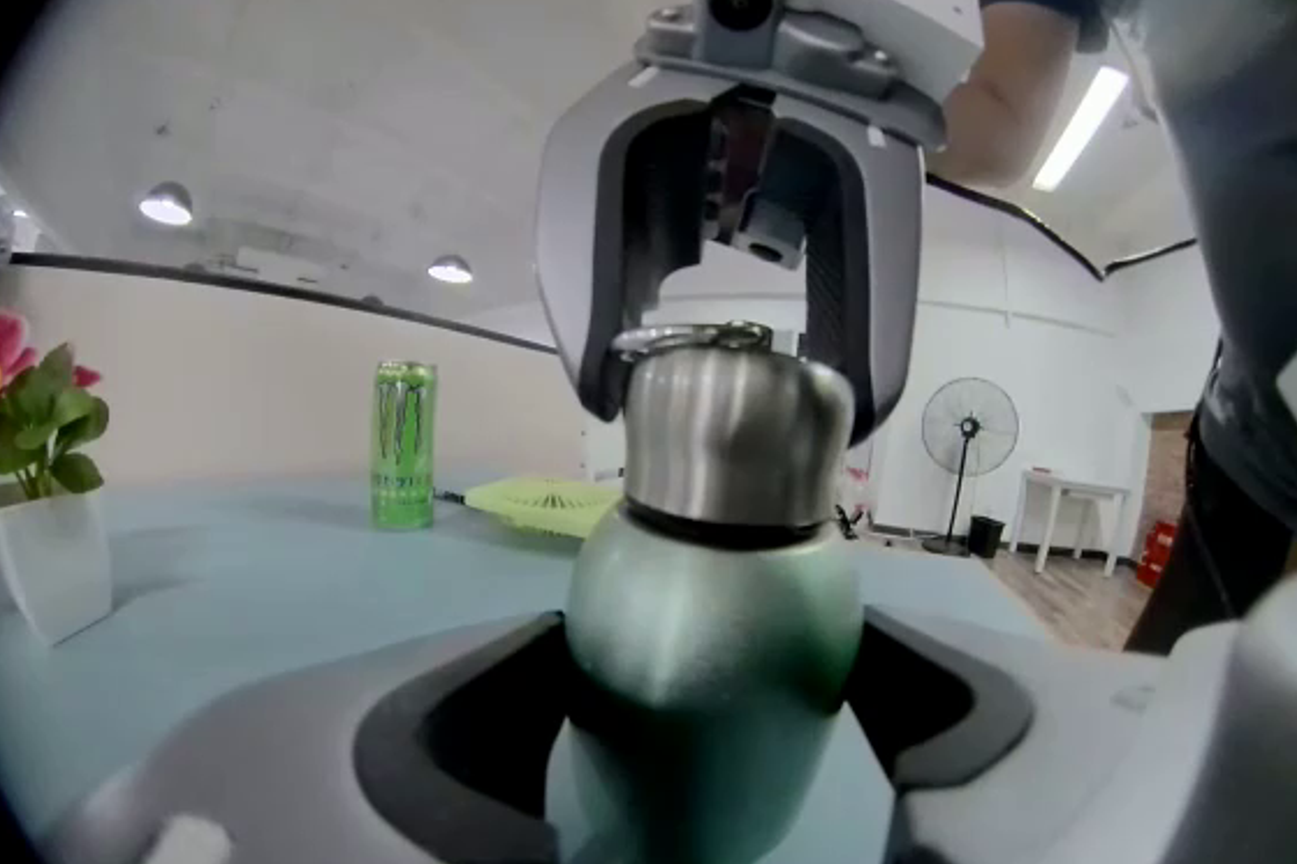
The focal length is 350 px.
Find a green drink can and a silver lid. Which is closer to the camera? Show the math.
Green drink can: at (404, 445), depth ≈ 25.6 cm
Silver lid: at (735, 427), depth ≈ 7.2 cm
Depths: 7.2 < 25.6
Answer: silver lid
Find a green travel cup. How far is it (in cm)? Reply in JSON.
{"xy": [714, 654], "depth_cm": 7.2}
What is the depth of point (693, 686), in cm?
7.2
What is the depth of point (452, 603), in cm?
18.0
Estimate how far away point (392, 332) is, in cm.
48.7
